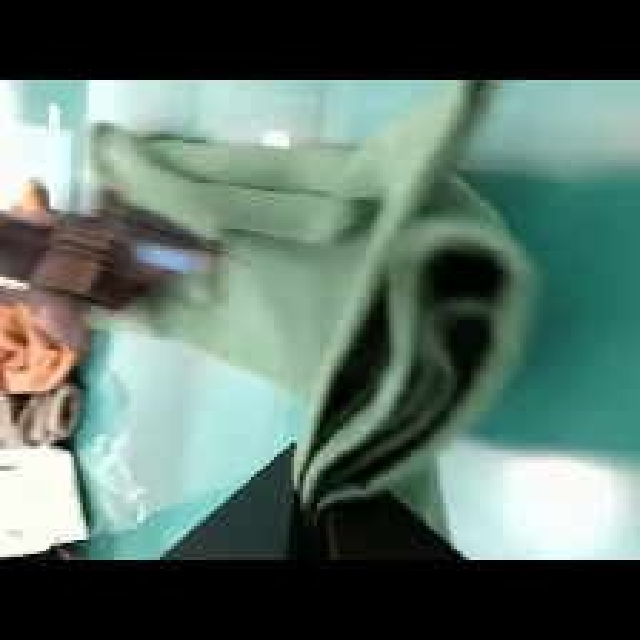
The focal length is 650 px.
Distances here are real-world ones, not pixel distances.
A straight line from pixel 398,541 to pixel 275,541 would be 25 mm long.
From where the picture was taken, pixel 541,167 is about 352 mm away.
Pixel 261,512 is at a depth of 146 mm.
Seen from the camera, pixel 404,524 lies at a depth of 141 mm.
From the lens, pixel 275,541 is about 135 mm away.
